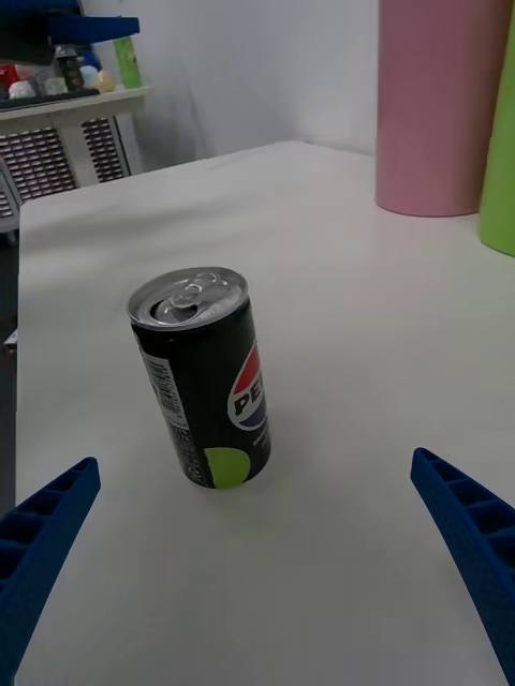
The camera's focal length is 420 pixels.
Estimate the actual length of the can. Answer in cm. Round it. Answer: Roughly 11cm
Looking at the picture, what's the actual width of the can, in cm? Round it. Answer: Roughly 5cm
